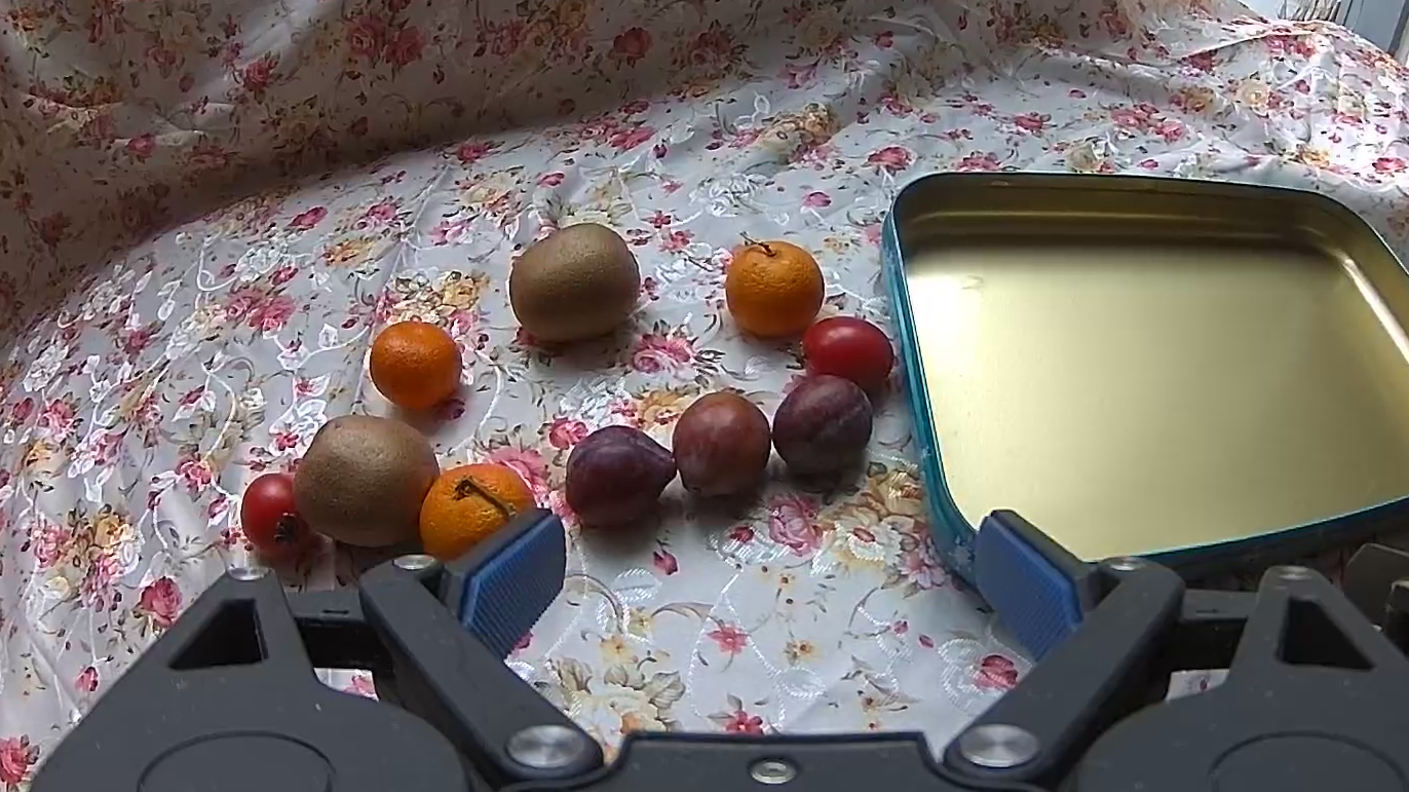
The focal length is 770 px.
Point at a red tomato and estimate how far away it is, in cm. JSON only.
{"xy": [840, 346], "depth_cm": 30.3}
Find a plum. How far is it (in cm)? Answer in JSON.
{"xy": [720, 440], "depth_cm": 26.7}
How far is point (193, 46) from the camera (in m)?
0.385
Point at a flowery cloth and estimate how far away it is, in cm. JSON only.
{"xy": [697, 17], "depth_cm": 47.3}
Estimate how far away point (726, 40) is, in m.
0.486
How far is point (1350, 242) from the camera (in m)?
0.365
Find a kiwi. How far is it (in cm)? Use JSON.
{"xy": [572, 287], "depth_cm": 31.4}
